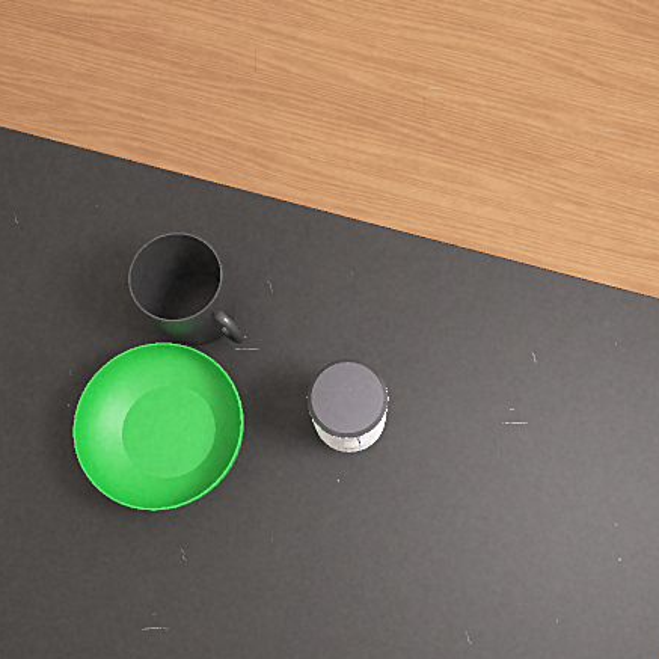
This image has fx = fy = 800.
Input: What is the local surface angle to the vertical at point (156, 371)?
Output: 55 deg
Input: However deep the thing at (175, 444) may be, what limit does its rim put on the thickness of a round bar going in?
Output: 16 cm
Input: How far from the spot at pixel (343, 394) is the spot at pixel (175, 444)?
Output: 21 cm
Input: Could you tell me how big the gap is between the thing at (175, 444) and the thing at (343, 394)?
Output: 7 cm
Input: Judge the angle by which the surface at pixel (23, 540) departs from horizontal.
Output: 0 deg
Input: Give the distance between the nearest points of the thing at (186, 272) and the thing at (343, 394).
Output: 9 cm
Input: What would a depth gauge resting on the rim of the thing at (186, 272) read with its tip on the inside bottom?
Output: 10 cm
